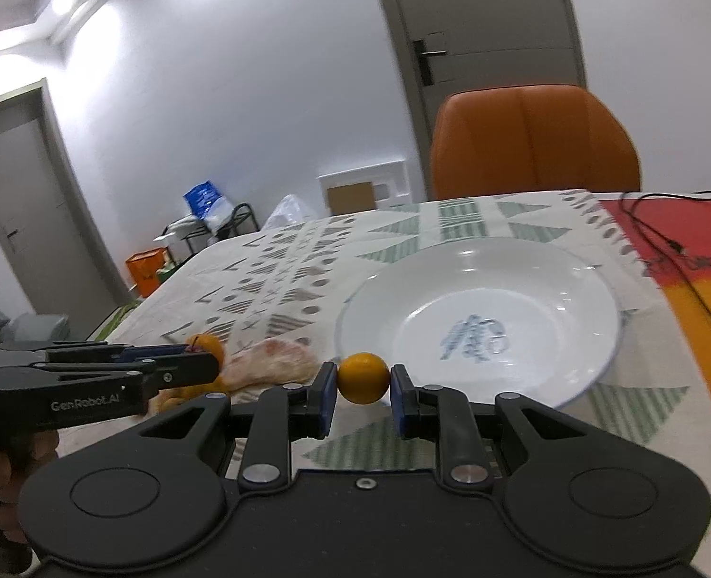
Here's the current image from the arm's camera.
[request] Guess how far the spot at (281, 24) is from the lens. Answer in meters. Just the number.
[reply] 1.374
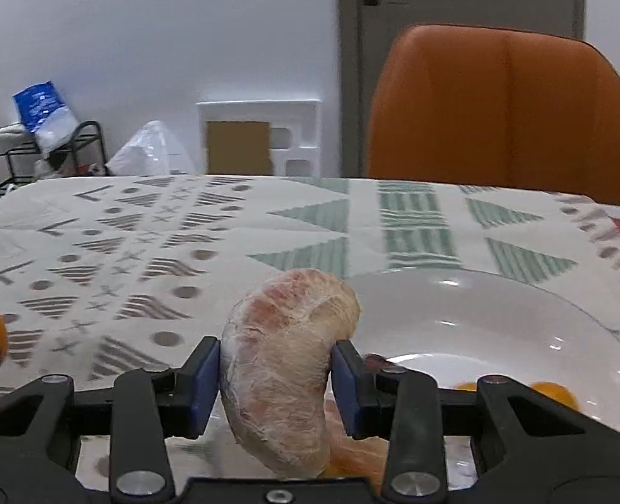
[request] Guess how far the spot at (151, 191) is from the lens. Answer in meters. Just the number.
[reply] 0.478
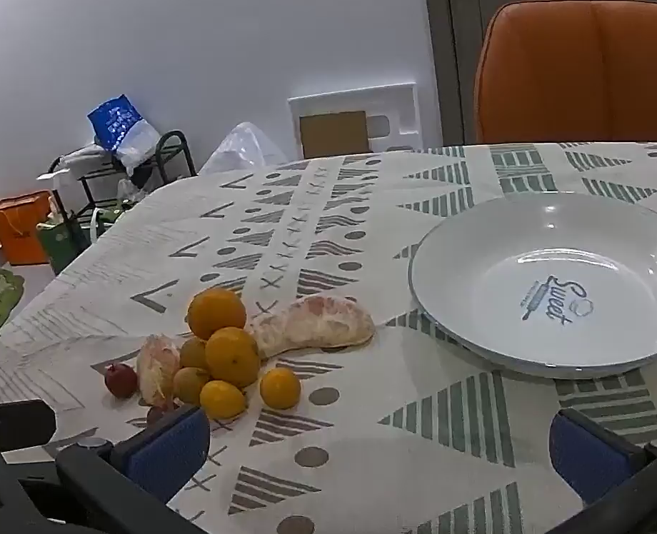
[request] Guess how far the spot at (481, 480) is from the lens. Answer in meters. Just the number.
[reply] 0.242
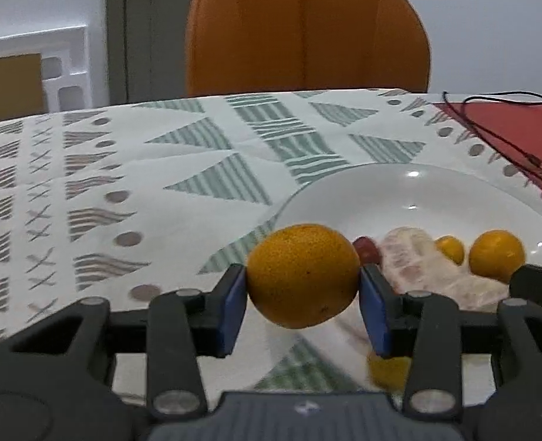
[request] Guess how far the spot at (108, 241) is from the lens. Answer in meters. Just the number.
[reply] 0.270
